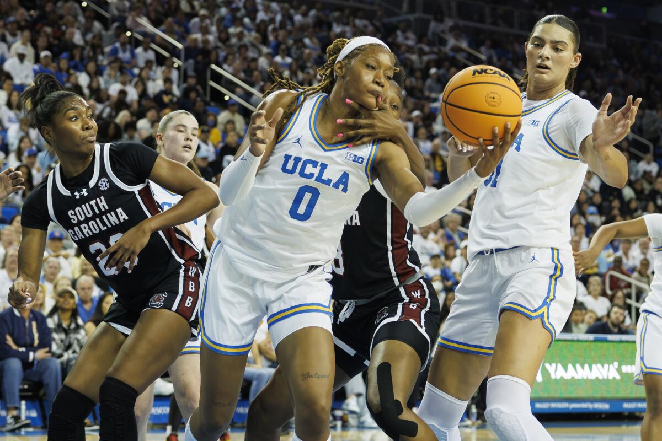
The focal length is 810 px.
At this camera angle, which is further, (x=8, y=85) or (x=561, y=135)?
(x=8, y=85)

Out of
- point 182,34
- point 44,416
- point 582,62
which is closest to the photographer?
point 44,416

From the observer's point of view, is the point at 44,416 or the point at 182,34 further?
the point at 182,34

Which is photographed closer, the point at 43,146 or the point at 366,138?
the point at 366,138

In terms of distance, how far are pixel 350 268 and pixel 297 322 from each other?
0.69m

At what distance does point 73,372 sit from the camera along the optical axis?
4406mm

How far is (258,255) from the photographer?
13.3 feet

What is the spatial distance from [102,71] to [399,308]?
12.1 metres

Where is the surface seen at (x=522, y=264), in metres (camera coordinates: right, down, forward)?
(0.97, 0.22, 4.09)

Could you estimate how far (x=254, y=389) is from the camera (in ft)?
29.8

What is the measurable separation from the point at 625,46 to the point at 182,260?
2556 cm

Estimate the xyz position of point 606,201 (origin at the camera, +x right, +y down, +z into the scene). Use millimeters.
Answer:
(6220, -430, 18344)

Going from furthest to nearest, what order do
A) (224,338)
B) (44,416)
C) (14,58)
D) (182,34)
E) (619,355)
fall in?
(182,34)
(14,58)
(619,355)
(44,416)
(224,338)

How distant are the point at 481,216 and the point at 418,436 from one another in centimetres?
120

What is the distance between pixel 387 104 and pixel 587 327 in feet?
27.7

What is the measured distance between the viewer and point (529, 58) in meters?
4.45

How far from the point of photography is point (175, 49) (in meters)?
17.0

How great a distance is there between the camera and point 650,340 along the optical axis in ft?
17.9

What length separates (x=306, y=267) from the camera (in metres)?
4.04

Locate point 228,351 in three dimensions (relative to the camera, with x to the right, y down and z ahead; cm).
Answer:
(-50, 64, 400)

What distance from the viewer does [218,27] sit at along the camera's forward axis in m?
18.2

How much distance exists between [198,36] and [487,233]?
573 inches

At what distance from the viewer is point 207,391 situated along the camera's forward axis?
4027mm
